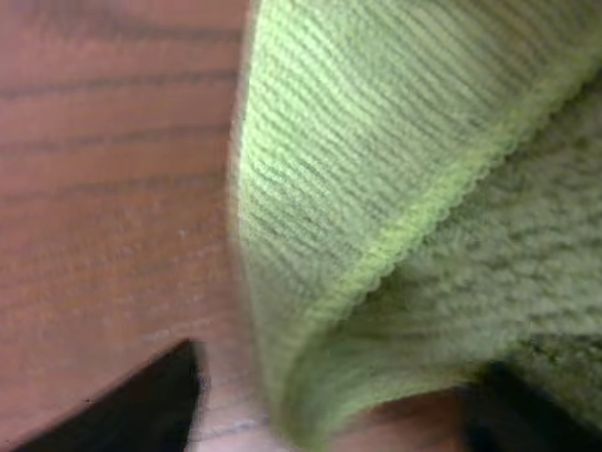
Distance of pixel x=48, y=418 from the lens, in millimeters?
128

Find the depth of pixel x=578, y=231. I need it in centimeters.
6.9

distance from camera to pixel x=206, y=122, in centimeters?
13.2

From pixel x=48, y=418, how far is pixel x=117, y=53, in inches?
4.7

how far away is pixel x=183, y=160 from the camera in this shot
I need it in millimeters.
132

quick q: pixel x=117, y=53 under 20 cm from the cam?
Yes.

